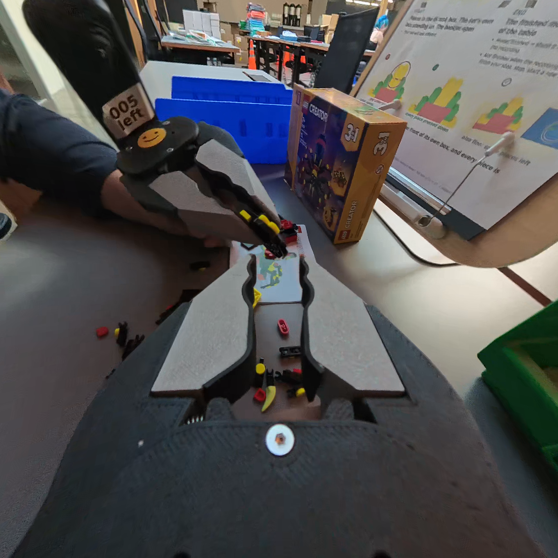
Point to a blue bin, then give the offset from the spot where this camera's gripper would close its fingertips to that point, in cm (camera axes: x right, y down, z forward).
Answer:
(229, 121), offset (-8.4, -25.7, 24.9)

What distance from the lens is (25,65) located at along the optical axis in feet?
10.145

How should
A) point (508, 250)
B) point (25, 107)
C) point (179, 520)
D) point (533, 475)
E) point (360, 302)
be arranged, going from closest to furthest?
1. point (179, 520)
2. point (360, 302)
3. point (533, 475)
4. point (508, 250)
5. point (25, 107)

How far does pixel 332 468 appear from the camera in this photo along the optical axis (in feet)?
0.150

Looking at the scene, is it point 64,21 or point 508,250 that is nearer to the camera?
point 64,21

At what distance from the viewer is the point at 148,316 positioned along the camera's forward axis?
0.216 metres

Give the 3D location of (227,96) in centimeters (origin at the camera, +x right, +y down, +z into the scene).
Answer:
(-11.8, -41.6, 53.3)

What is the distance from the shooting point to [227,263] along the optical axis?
0.273 meters

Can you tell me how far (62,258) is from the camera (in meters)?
0.256

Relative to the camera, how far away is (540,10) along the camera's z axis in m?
0.202

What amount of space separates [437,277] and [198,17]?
425.1 cm

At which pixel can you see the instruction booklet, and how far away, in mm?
(277, 280), 259 mm

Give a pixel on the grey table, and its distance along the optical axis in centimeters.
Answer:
[392, 302], 25.3 centimeters

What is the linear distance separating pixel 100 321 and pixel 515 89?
16.67 inches

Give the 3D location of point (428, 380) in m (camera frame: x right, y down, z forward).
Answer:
(0.042, 0.029, 0.066)

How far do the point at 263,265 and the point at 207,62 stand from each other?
11.058ft

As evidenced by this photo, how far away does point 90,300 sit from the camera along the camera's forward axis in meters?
0.223

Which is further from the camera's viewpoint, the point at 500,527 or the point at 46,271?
the point at 46,271

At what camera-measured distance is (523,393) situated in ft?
0.513

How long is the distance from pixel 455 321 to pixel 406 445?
0.249 m

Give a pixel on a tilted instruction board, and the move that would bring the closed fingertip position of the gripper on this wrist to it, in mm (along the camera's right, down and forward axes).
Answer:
(468, 105), offset (191, -160, 83)
